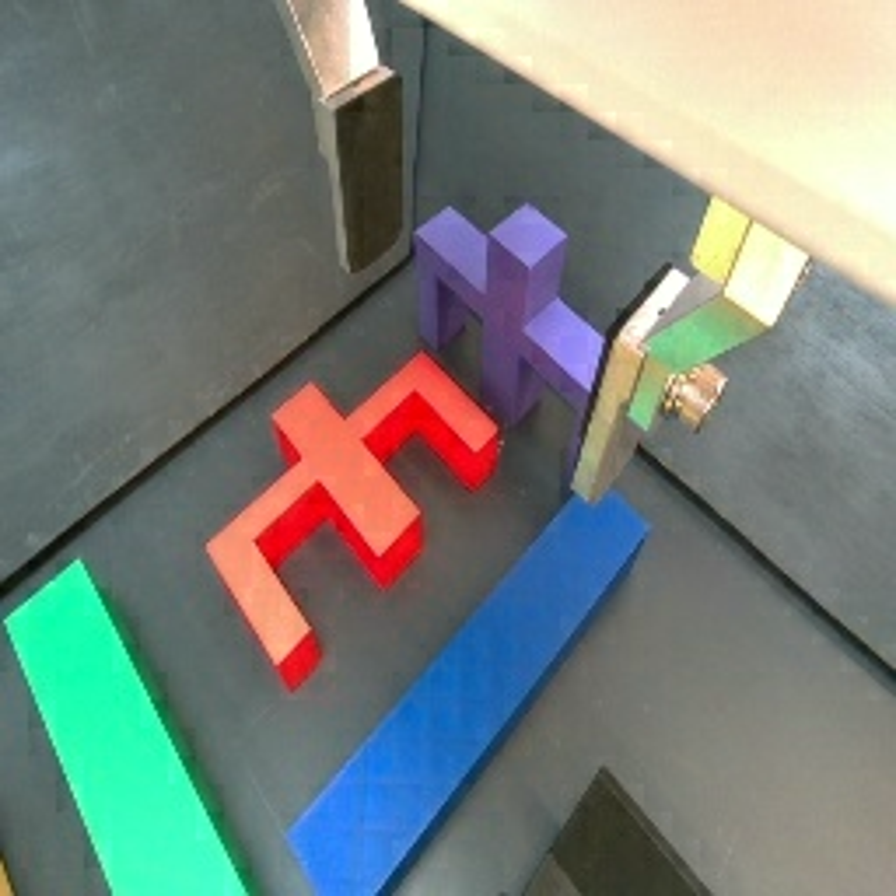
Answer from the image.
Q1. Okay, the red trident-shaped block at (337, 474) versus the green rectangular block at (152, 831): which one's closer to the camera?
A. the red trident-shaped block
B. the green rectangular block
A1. B. the green rectangular block

